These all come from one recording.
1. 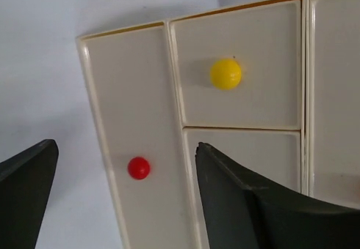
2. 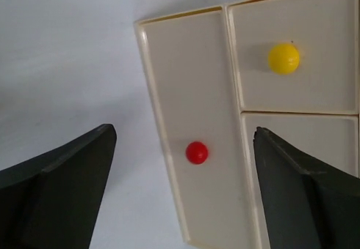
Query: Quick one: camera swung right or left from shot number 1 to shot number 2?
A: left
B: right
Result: A: left
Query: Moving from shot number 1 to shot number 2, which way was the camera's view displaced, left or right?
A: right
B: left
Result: B: left
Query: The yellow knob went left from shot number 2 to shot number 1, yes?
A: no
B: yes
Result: B: yes
